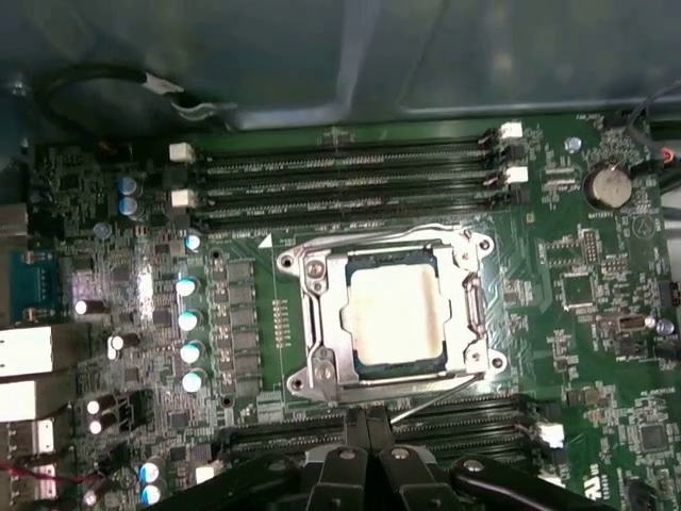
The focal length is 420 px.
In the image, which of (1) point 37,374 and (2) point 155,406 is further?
(2) point 155,406

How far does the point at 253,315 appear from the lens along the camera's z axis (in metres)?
0.19

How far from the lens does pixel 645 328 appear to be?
19.4 centimetres

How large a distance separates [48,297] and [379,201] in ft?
0.51

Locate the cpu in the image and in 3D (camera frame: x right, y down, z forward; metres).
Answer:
(394, 309), at (0.025, 0.022, 0.191)

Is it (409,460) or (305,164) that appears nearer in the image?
(409,460)

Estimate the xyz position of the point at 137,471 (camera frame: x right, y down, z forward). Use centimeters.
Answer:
(-9.0, 9.3, 18.5)

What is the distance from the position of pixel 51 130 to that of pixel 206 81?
0.07 meters

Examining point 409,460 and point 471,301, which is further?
point 471,301

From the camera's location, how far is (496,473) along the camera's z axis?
0.10 meters

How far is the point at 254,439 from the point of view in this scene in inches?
7.37

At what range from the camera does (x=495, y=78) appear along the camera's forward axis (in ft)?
0.57

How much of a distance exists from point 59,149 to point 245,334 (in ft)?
0.40

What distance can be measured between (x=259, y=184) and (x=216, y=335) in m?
0.07

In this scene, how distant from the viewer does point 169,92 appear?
0.16 meters

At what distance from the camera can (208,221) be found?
0.18 m

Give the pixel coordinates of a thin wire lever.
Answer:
(415,409)

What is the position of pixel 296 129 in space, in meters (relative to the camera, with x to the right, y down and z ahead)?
(-0.020, -0.063, 0.201)

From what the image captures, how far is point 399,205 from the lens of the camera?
200 millimetres
